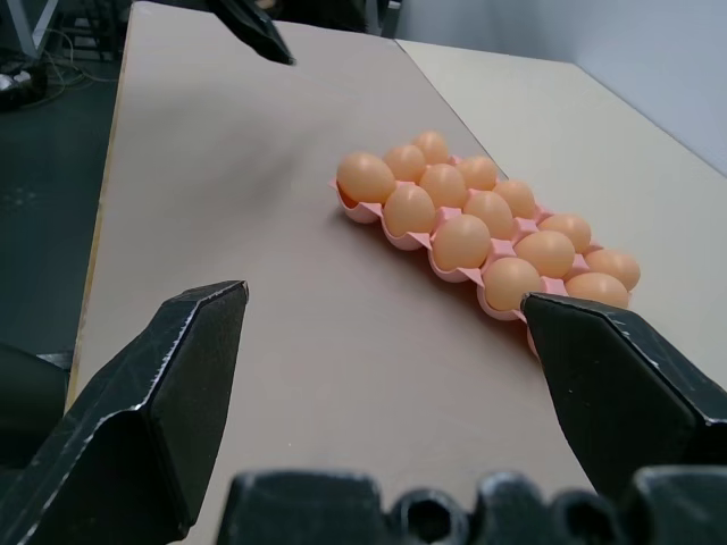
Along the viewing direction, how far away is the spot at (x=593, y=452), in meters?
~0.075 meters

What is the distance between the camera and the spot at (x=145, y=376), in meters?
~0.060 meters

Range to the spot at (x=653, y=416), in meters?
~0.063 meters

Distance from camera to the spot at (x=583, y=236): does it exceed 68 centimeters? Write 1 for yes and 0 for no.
0

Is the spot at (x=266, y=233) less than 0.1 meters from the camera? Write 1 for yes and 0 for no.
0

